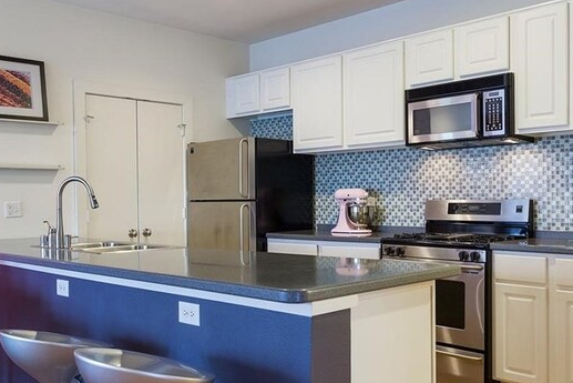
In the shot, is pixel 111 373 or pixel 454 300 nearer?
pixel 111 373

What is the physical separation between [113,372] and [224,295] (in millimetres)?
416

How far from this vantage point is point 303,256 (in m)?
2.44

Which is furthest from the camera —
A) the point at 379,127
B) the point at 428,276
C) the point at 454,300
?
the point at 379,127

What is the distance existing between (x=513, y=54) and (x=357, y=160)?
1.56m

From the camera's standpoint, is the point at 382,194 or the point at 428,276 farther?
the point at 382,194

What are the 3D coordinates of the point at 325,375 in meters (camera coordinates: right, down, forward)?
(0.11, 0.52, 1.64)

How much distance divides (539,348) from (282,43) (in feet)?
10.7

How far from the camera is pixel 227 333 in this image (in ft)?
6.07

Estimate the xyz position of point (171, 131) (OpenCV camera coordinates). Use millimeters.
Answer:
(-968, -502, 4874)

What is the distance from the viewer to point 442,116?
146 inches

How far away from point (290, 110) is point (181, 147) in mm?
987

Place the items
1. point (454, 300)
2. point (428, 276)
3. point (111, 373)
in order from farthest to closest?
1. point (454, 300)
2. point (428, 276)
3. point (111, 373)

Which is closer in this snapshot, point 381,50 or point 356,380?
point 356,380

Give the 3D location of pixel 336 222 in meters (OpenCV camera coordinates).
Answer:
(0.41, 0.26, 4.81)

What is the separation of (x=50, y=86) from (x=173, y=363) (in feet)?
9.92

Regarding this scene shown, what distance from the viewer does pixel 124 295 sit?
7.41ft

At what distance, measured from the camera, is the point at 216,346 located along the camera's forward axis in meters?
1.89

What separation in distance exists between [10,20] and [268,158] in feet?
6.74

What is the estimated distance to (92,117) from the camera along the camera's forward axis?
4.36 meters

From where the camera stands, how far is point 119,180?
4.52 meters

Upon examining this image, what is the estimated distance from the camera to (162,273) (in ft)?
6.38

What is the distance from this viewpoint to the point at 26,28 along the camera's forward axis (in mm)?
4006
